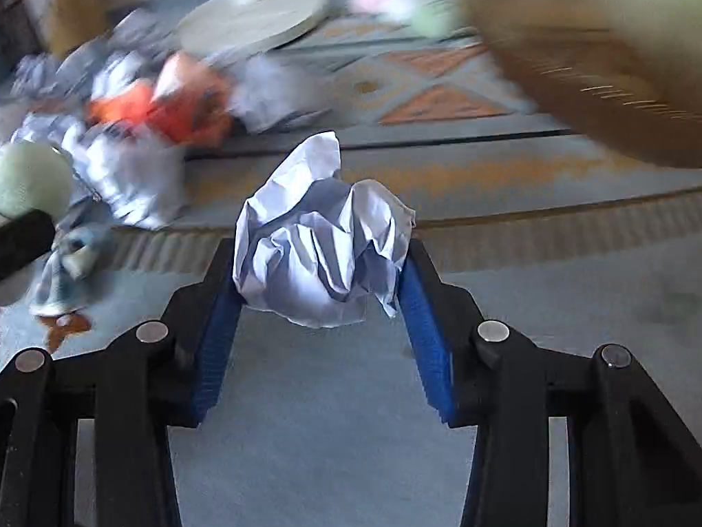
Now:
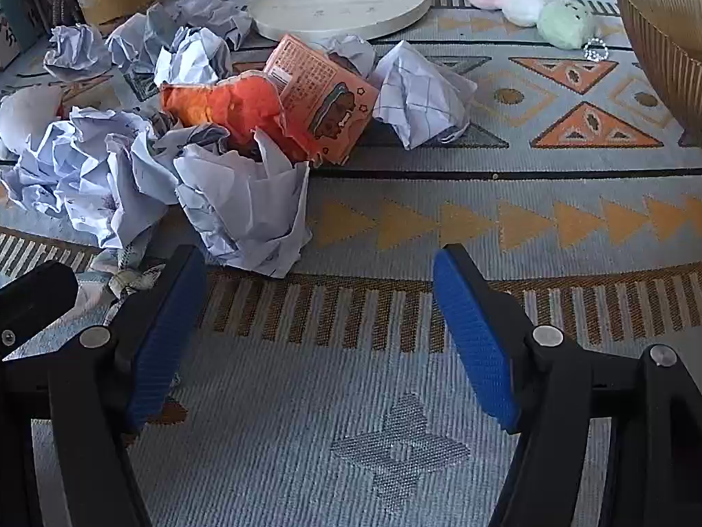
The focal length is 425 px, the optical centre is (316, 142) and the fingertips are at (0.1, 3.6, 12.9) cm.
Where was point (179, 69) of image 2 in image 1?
[109, 87]
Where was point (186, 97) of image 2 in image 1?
[104, 105]
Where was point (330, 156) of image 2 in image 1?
[205, 140]
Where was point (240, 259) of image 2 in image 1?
[133, 218]
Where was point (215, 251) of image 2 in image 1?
[118, 214]
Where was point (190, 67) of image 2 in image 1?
[118, 84]
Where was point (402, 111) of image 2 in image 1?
[250, 103]
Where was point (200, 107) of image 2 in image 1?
[113, 111]
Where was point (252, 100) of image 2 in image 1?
[143, 103]
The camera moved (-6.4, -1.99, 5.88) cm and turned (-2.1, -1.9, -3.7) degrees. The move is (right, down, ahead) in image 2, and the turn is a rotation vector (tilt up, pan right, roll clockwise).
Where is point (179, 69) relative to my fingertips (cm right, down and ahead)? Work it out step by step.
Same point in image 1: (109, 87)
Lens distortion: too large to triangulate
Estimated depth ≈ 24.3 cm
Right of the camera ≈ -8.2 cm
Down from the camera ≈ -4.3 cm
Offset = (right, down, depth) − fingertips = (-8.2, -4.3, 24.3) − (0.1, 3.6, 12.9) = (-8.3, -7.9, 11.4) cm
Is that point where the fingertips would close? no
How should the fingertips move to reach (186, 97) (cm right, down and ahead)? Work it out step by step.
Same point in image 1: (104, 105)
Lens distortion: too large to triangulate
Estimated depth ≈ 18.7 cm
Right of the camera ≈ -5.9 cm
Down from the camera ≈ -2.1 cm
Offset = (right, down, depth) − fingertips = (-5.9, -2.1, 18.7) − (0.1, 3.6, 12.9) = (-6.0, -5.7, 5.8) cm
Is that point where the fingertips would close? no
